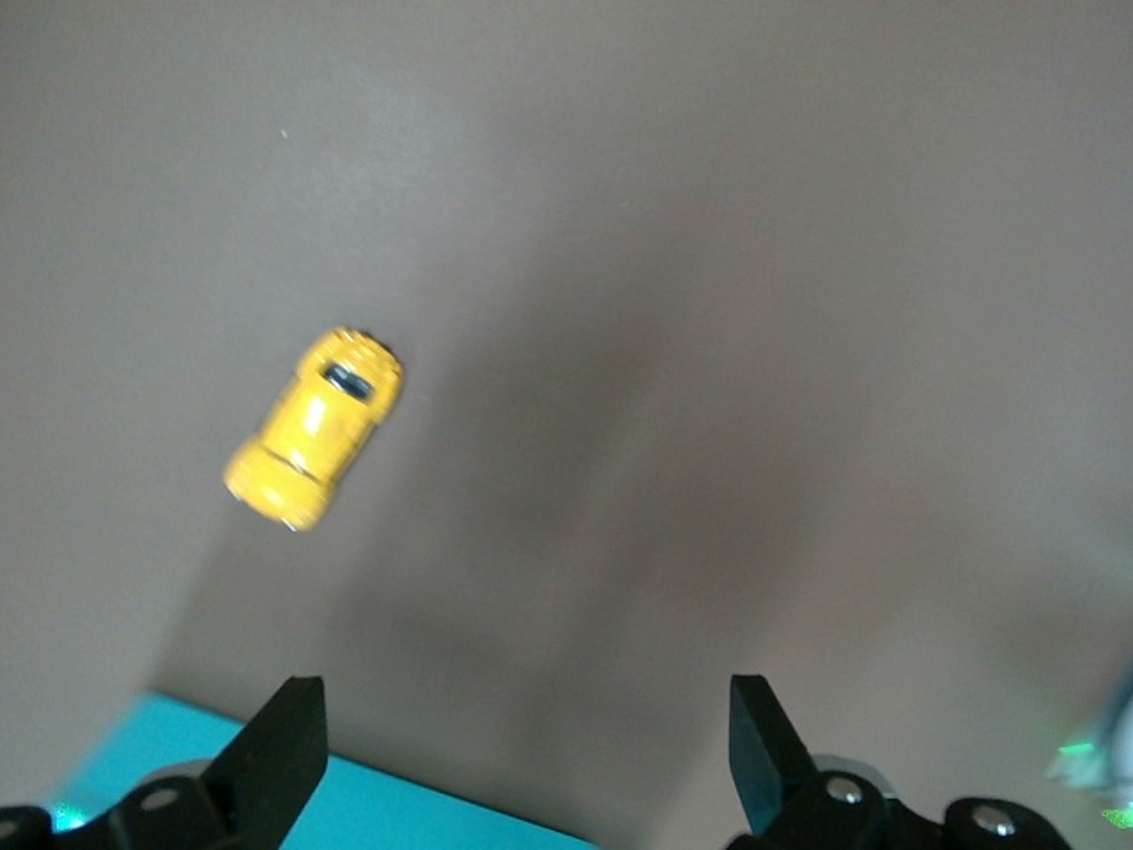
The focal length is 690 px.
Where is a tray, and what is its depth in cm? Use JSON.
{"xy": [390, 811], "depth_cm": 38.6}
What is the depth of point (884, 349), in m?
0.42
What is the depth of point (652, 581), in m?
0.42
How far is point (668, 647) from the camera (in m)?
0.43
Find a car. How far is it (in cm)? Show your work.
Location: (316, 427)
Opposite edges: (258, 513), (378, 341)
Size in pixels = √((378 - 258)² + (513 - 341)²) = 210 px
Real size ≈ 10.5 cm
Depth = focal length · real size / size in pixels = 690 · 10.5 / 210 = 34.5 cm
